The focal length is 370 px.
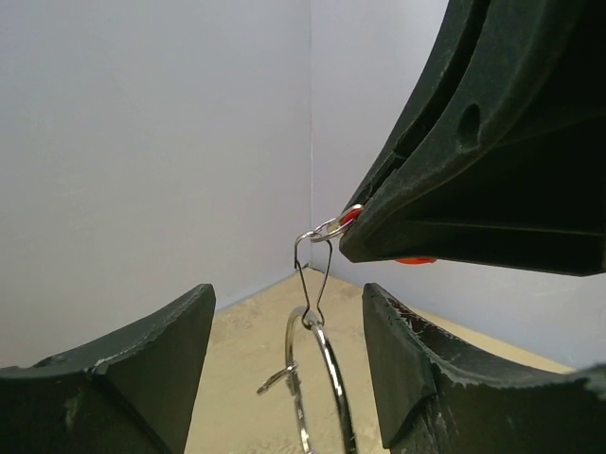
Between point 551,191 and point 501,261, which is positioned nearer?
point 551,191

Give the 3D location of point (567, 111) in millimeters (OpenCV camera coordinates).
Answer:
(42, -19, 58)

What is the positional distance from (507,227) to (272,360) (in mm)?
573

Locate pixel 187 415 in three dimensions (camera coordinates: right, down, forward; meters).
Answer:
(-0.038, 0.058, 0.113)

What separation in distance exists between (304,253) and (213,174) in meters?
0.354

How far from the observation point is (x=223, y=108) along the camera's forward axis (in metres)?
0.691

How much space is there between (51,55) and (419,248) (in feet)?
1.871

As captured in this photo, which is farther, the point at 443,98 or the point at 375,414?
the point at 375,414

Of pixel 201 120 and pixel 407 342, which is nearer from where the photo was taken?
pixel 407 342

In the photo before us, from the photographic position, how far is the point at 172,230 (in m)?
0.669

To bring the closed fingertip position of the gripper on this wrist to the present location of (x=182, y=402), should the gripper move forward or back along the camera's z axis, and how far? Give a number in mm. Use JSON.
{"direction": "back", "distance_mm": 40}

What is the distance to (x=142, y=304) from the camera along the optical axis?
2.148 ft

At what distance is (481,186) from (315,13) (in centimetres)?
83.4

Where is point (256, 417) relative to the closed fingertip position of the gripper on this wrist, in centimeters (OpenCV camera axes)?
(-6.3, 23.3, 35.5)

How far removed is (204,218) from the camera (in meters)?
0.713

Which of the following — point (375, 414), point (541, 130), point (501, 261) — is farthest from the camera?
point (375, 414)

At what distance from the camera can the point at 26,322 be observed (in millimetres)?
527

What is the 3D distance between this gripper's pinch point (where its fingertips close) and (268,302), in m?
0.655

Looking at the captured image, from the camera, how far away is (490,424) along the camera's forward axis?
53 millimetres

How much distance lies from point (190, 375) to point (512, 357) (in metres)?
0.654

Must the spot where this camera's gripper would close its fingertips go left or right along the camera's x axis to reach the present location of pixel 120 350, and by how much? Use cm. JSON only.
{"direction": "left", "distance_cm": 3.3}

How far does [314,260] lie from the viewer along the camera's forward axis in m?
0.980

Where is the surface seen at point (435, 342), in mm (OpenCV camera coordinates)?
(30, 26, 86)

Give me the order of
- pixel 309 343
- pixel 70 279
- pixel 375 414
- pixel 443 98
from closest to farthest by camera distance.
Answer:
1. pixel 443 98
2. pixel 375 414
3. pixel 70 279
4. pixel 309 343

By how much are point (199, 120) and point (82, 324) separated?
39.4cm

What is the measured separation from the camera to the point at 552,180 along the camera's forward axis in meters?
0.088

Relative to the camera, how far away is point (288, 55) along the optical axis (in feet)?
2.555
